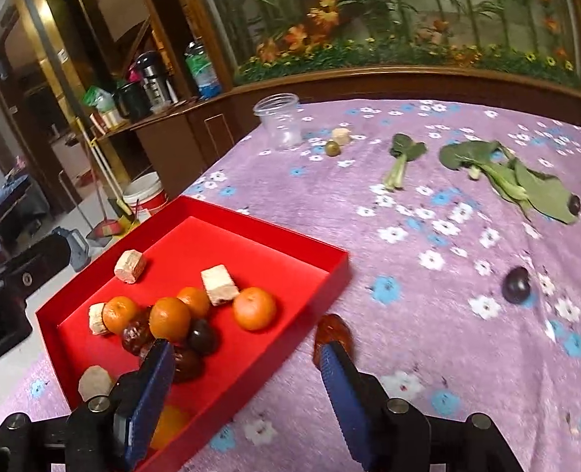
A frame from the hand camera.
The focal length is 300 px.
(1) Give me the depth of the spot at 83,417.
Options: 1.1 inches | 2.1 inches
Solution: 2.1 inches
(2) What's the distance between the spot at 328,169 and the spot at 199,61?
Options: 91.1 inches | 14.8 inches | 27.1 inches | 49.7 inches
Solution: 49.7 inches
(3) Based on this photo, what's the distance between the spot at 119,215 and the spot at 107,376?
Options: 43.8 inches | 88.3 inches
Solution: 88.3 inches
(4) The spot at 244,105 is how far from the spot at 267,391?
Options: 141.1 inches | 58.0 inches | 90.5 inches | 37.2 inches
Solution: 58.0 inches
